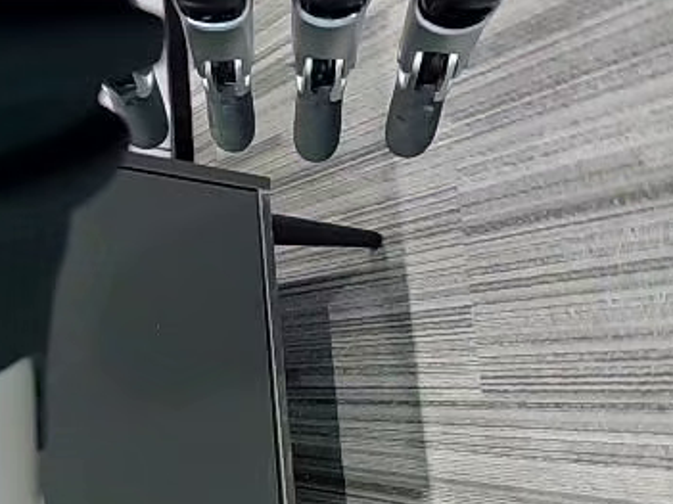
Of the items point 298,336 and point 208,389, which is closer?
point 208,389

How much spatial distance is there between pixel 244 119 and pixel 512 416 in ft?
1.939

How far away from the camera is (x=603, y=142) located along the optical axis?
0.642m

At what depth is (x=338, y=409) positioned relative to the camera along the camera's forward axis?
834 millimetres

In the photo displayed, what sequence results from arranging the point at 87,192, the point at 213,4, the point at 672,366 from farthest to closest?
1. the point at 672,366
2. the point at 213,4
3. the point at 87,192

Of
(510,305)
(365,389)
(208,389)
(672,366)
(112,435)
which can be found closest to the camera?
(112,435)

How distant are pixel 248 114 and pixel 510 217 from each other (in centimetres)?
56.1

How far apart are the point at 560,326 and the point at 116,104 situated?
0.599 m

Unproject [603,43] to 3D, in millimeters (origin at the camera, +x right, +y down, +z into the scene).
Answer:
(261, -205, 647)

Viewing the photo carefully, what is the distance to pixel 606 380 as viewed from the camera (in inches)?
24.60

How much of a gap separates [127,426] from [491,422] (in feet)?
1.370

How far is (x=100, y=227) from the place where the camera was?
467 millimetres

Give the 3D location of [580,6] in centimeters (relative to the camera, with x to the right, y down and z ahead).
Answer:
(24.4, -24.7, 66.3)

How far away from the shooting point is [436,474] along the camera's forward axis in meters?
0.735

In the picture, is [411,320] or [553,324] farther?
[411,320]

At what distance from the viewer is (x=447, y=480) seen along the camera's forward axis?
2.377 ft

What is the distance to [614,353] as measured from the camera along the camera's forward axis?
623 mm

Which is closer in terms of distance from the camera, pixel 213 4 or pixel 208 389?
pixel 213 4

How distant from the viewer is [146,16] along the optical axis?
7.0 centimetres

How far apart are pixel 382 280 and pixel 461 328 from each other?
125 millimetres

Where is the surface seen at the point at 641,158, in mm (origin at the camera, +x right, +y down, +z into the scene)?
(288, -88, 620)

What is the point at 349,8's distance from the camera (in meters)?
0.135

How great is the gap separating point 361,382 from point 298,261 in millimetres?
204
